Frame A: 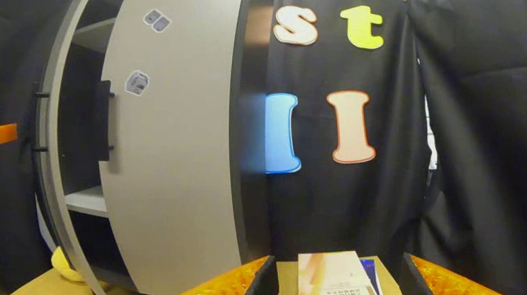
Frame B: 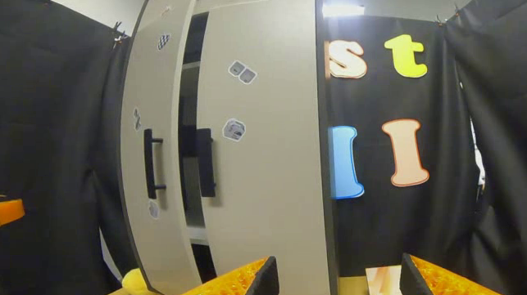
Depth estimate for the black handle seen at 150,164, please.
~0.519 m

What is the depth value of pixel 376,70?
~0.973 m

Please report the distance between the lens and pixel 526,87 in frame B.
~0.475 m

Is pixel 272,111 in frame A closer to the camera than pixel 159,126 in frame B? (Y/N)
N

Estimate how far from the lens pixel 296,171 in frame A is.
~0.858 m

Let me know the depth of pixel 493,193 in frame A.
~0.527 m

